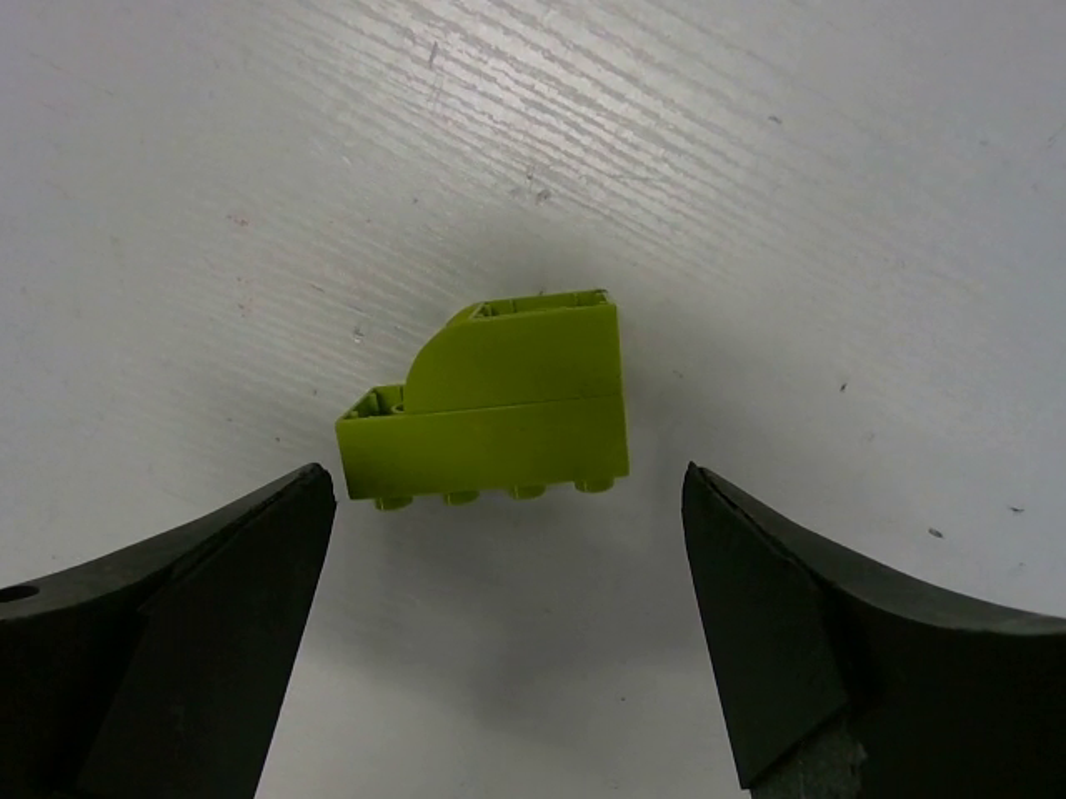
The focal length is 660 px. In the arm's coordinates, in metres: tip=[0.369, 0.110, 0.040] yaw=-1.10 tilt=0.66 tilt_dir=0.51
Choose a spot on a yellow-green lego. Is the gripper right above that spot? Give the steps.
Yellow-green lego: at (508, 403)
Where the gripper would land: (506, 481)
Offset right in the image ≈ 0.001 m
Offset up in the image ≈ 0.019 m
Image right, in the arm's axes = (cos(yaw), sin(yaw)) = (cos(-1.10), sin(-1.10)) = (0.454, -0.891)
Image up, in the arm's axes = (-sin(yaw), cos(yaw)) = (0.891, 0.454)
Move = offset right · image right + offset up · image up = 0.001 · (0.454, -0.891) + 0.019 · (0.891, 0.454) = (0.017, 0.008) m
Goal = tip + move = (0.369, 0.110) + (0.017, 0.008) = (0.386, 0.118) m
Distance to move = √(0.017² + 0.008²) = 0.019 m
Lined up (within 0.02 m)? 0.019 < 0.02, so yes
